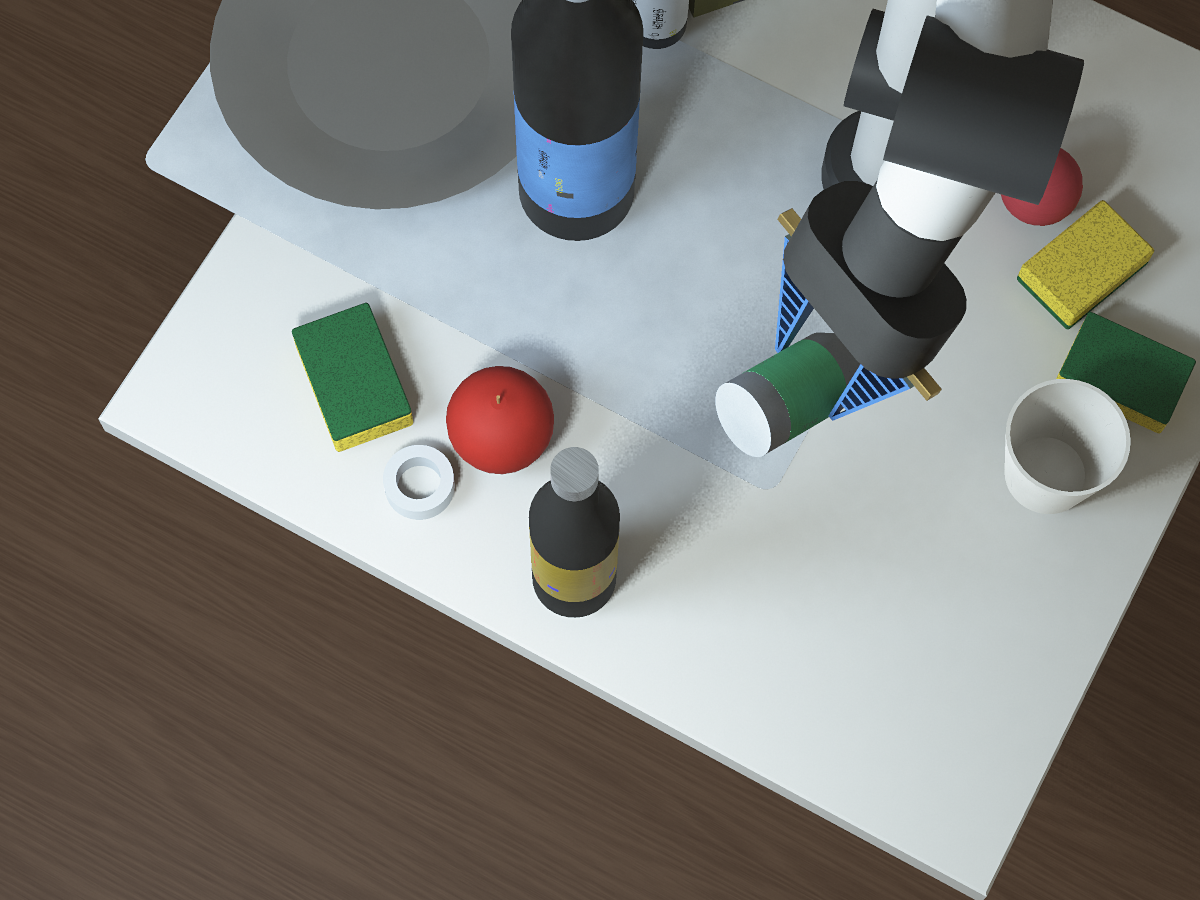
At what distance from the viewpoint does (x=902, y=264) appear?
1154mm

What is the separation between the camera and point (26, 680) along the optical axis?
238.3 cm

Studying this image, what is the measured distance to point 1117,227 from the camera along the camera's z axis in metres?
1.729

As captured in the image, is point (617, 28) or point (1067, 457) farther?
point (1067, 457)

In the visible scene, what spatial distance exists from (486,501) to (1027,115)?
27.89 inches

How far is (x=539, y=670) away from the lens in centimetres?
239.3

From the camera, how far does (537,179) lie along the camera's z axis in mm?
1672

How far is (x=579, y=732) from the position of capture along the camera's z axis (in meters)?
2.371

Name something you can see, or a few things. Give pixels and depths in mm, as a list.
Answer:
- sponge [1085, 264]: 1718 mm

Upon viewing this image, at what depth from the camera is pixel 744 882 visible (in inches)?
91.38

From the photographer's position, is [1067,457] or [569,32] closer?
[569,32]

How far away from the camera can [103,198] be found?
2569 millimetres

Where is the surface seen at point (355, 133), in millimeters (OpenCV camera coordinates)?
(-186, -241, 1770)

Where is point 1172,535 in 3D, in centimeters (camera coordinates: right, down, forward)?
(60.3, 9.0, 245.0)

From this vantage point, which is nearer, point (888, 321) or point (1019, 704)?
point (888, 321)

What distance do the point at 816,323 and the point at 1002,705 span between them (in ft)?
1.029

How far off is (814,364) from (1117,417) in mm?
420

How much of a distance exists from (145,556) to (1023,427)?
3.601ft
